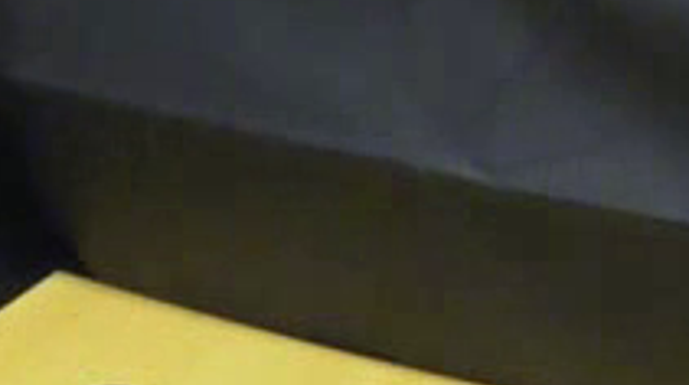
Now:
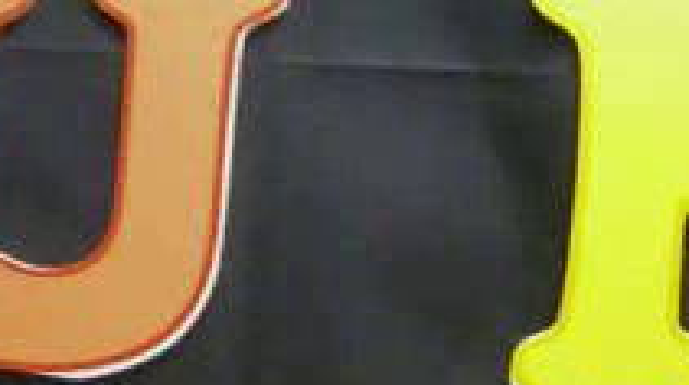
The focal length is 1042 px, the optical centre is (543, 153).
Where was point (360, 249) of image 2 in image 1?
out of view
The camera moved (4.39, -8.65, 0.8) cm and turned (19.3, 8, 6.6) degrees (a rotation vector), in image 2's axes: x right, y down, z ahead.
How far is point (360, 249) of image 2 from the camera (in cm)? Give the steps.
Same point in image 1: out of view, so can't triangulate
Estimated depth: about 52.7 cm
